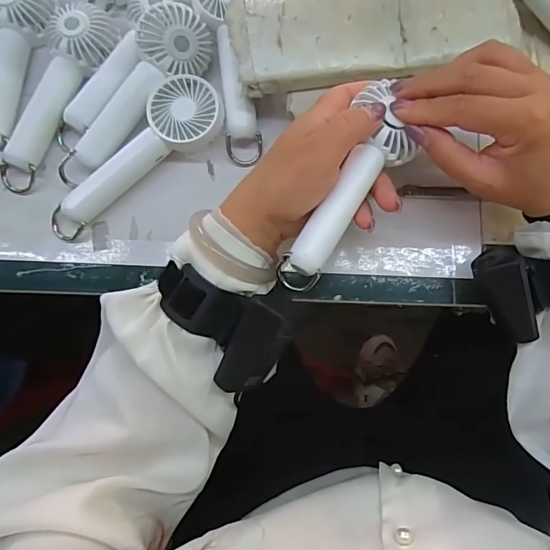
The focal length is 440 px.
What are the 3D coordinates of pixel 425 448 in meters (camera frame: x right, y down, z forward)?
(0.177, 0.201, 0.506)

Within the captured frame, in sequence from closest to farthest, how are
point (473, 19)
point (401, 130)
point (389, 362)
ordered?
point (401, 130) < point (473, 19) < point (389, 362)

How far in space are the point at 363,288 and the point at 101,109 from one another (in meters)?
0.25

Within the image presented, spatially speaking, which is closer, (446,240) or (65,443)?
(65,443)

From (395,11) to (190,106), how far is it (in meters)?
0.17

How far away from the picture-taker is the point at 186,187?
36.9cm

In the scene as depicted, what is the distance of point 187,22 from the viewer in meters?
0.34

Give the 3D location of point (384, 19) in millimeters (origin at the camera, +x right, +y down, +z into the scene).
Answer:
(85, -197, 319)

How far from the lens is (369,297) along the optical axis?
341mm

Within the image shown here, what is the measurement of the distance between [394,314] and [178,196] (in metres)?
0.69

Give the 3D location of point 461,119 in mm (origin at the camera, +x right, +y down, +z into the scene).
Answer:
(111, -93, 246)

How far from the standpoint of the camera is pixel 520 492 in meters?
0.45

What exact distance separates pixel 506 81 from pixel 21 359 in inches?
28.73

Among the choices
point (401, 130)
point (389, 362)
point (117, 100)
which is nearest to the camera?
point (401, 130)

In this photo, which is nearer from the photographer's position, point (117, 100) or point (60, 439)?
point (60, 439)

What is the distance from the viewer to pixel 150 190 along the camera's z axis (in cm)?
36.8

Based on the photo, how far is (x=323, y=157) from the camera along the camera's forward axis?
0.27 metres

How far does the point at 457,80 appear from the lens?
0.815 feet

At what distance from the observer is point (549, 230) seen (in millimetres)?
269

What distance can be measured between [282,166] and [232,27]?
0.463ft

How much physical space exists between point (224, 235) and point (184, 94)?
138mm

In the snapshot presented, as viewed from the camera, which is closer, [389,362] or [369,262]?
[369,262]

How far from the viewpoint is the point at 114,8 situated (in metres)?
0.39
